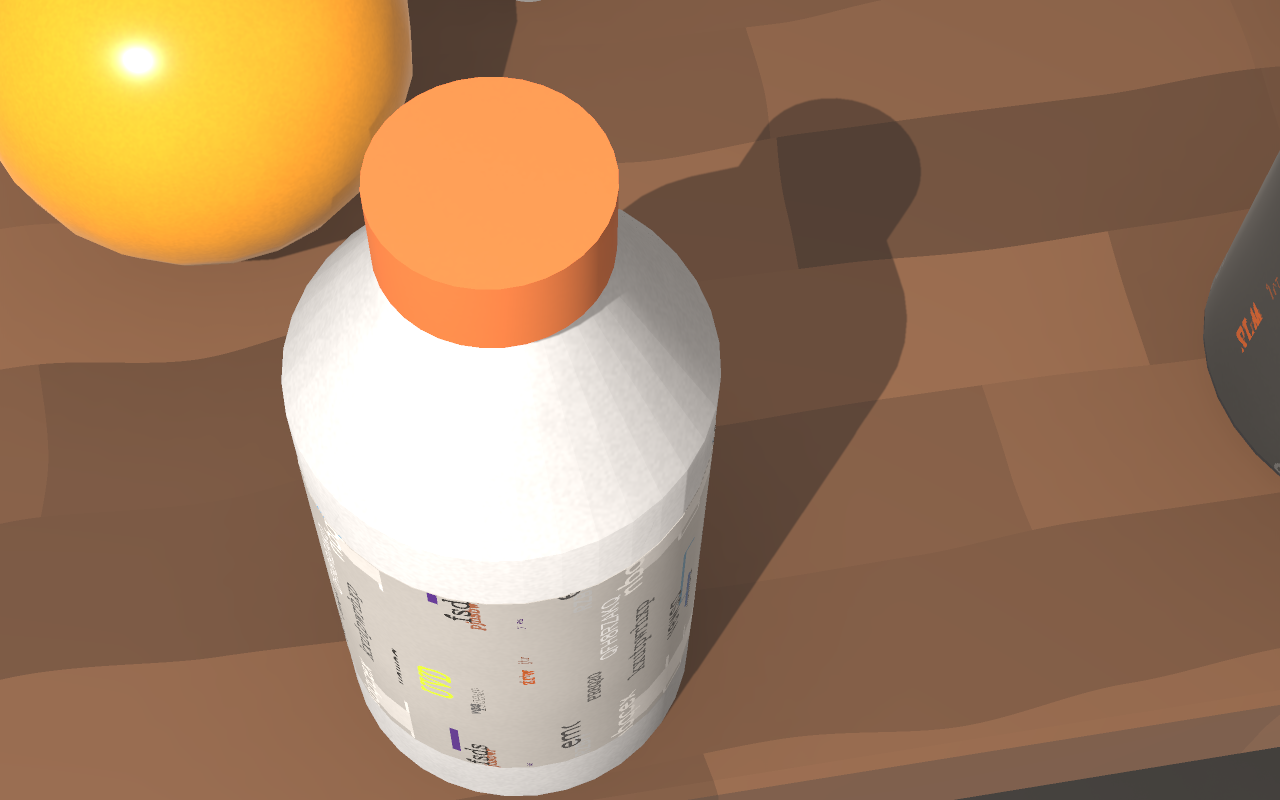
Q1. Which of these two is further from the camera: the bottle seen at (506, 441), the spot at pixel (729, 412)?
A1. the spot at pixel (729, 412)

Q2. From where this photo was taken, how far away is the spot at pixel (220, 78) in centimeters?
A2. 33.3 cm

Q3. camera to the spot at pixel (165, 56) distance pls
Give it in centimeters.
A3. 33.0 cm

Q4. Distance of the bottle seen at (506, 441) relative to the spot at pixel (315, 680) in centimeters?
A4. 11.8 cm

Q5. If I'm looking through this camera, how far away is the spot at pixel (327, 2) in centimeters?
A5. 34.1 cm

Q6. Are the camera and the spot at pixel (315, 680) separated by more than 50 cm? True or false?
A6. false

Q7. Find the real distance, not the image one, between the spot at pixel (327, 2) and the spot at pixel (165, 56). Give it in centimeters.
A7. 2.9 cm

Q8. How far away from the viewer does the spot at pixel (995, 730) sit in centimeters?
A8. 34.7 cm

